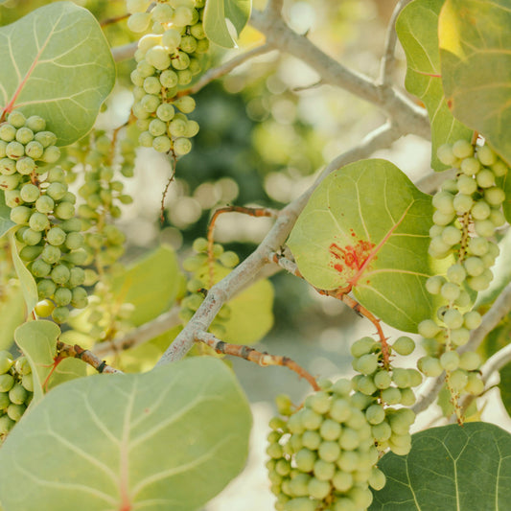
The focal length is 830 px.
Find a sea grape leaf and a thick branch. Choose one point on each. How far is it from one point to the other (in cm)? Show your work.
Sea grape leaf: pixel (368, 240), depth: about 59.7 cm
Thick branch: pixel (342, 75), depth: about 77.9 cm
Difference in the image plane: about 15.8 cm
Depth difference = 77.9 - 59.7 = 18.2 cm
Total distance = sqrt(difference in the image plane^2 + depth difference^2) = sqrt(15.8^2 + 18.2^2) = 24.1 cm
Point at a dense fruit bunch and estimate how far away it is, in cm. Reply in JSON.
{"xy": [470, 261], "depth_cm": 53.7}
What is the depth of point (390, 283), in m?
0.60
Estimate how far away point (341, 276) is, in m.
0.60
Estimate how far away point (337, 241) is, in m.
0.60
